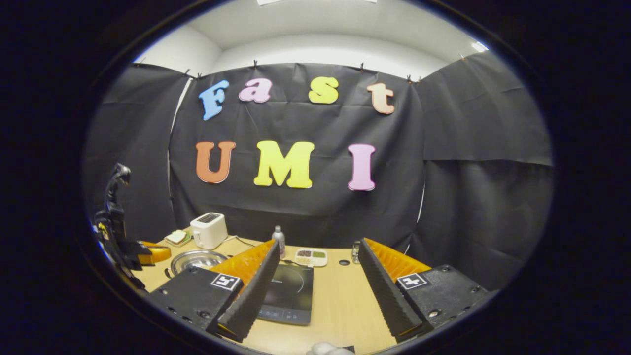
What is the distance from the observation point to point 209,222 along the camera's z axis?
67.2cm

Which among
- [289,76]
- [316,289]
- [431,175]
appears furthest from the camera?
[289,76]

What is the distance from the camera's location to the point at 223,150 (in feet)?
2.969

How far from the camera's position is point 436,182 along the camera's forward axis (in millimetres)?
771

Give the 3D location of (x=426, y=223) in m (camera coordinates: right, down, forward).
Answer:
(0.670, 0.293, 0.782)

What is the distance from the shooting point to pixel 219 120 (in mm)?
891

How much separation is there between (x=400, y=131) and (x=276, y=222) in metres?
1.065

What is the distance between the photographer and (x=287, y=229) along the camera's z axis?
954 mm

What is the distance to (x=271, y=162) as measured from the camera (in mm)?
949

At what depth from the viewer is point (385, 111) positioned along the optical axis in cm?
94.2

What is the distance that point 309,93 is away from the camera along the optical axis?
946 millimetres

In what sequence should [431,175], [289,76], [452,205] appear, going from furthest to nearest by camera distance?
[289,76], [431,175], [452,205]

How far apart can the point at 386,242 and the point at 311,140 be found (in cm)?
88.9

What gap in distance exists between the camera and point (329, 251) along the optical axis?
30.98 inches

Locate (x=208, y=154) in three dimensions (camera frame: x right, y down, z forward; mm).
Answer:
(-742, -214, 892)

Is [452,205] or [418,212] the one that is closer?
[452,205]

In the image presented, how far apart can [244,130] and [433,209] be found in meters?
1.307

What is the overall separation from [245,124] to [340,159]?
671 mm

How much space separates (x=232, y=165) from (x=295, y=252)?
28.00 inches

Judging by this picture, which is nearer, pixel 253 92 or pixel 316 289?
pixel 316 289

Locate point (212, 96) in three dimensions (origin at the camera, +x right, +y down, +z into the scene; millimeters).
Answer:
(-823, -757, 874)

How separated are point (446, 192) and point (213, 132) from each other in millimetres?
1533

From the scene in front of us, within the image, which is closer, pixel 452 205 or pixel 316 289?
pixel 316 289
